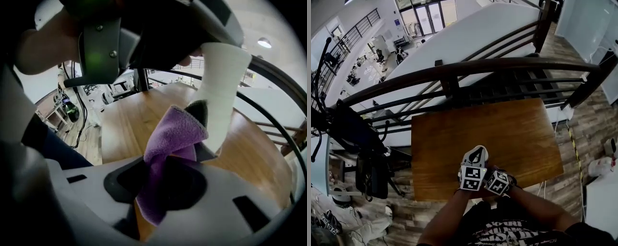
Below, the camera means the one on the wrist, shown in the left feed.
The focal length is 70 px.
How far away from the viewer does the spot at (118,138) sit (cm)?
22.6cm
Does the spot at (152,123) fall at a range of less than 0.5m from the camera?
yes
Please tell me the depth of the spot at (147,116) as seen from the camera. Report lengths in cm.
28.6cm
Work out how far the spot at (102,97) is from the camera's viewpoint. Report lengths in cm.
187.1cm
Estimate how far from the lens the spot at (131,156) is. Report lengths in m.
0.179m
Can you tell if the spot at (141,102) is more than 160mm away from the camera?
yes
